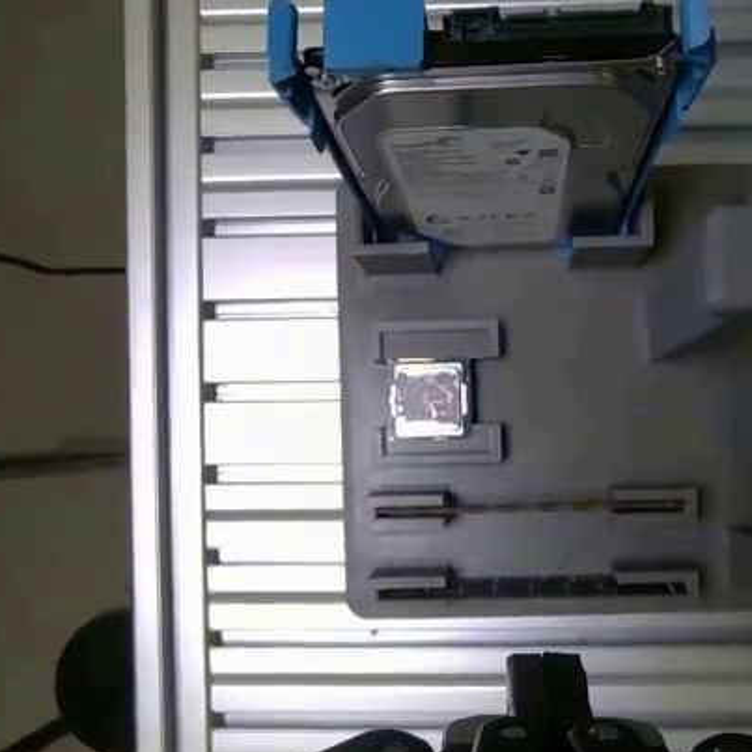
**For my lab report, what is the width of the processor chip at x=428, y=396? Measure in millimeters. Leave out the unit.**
34

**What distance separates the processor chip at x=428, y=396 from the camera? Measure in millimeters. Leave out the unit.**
331

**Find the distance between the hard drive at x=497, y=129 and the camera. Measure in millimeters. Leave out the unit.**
222

